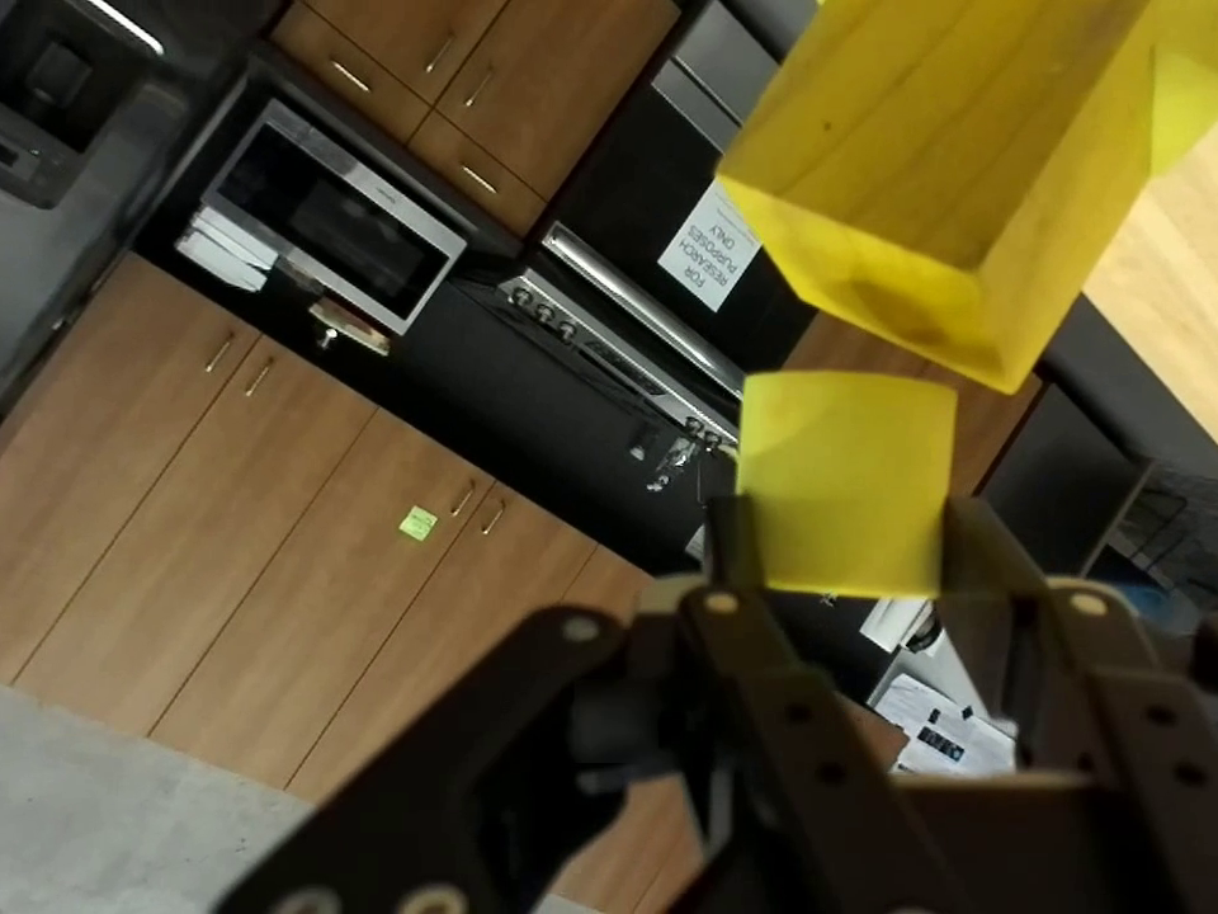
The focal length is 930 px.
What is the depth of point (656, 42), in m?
2.371
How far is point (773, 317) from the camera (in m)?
2.621
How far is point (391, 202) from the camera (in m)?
2.314
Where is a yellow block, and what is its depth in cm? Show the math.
Pixel: (843, 433)
Endpoints: (835, 591), (851, 374)
Size in the image = √((851 − 835)² + (591 − 374)²) = 218 px
Physical size ≈ 3.6 cm
Distance from the camera = focal length × physical size / size in the image = 930 × 3.6 / 218 = 15.4 cm
